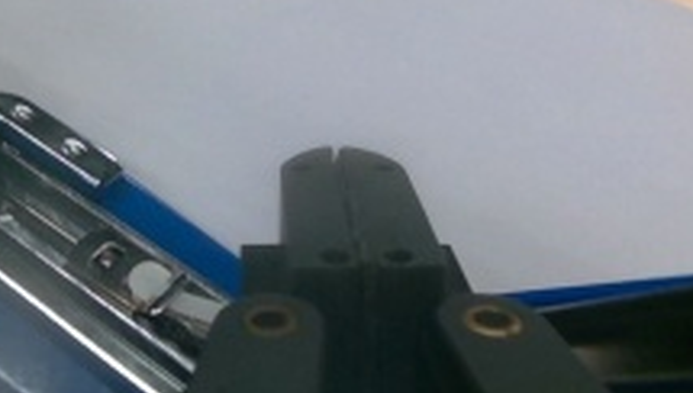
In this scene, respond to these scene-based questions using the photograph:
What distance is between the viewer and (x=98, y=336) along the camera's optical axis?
0.419ft

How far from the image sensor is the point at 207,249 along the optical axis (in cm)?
15.2

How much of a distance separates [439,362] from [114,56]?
168 mm

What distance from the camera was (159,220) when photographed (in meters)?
0.154

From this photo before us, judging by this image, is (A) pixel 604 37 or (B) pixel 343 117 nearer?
(B) pixel 343 117

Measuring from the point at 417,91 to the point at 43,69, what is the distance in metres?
0.113

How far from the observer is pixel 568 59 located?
0.800 feet

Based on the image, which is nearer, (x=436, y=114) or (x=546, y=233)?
(x=546, y=233)

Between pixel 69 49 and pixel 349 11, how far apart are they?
3.74 inches

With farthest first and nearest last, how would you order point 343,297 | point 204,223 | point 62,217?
point 204,223
point 62,217
point 343,297

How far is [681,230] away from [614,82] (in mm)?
61

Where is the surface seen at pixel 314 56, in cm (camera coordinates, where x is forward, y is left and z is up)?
(22.2, 1.1, 4.5)

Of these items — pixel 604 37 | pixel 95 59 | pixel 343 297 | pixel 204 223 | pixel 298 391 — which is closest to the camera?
pixel 298 391

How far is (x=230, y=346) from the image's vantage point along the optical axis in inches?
2.49

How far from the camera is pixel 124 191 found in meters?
0.156

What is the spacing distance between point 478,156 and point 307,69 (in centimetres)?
5.8

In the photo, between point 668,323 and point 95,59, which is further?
point 95,59

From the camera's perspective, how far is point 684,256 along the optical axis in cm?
19.5

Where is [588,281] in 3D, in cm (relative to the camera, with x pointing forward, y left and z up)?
(18.4, -6.0, -2.1)

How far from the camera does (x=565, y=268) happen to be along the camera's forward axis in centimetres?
18.4

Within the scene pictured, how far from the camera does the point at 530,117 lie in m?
0.220

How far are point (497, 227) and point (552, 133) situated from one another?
0.045 metres

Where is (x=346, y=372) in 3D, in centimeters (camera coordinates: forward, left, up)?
(7.9, 0.0, -1.9)
